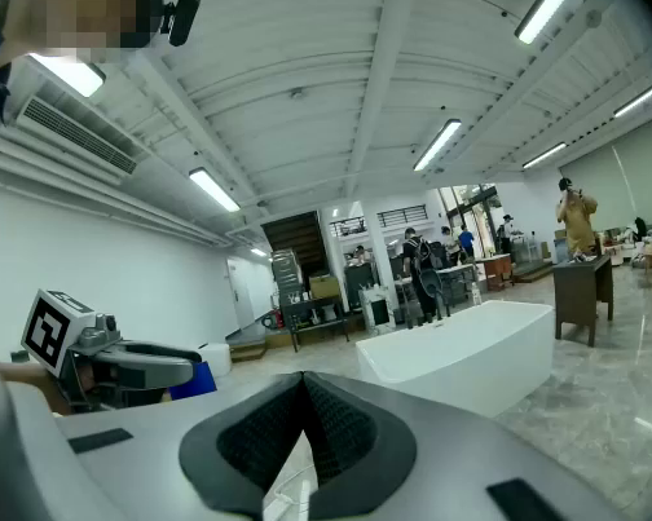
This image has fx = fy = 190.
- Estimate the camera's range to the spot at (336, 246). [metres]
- Approximately 4.24 m
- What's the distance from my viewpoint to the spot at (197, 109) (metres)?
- Approximately 1.30 m
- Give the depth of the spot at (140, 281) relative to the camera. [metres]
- Approximately 2.08 m
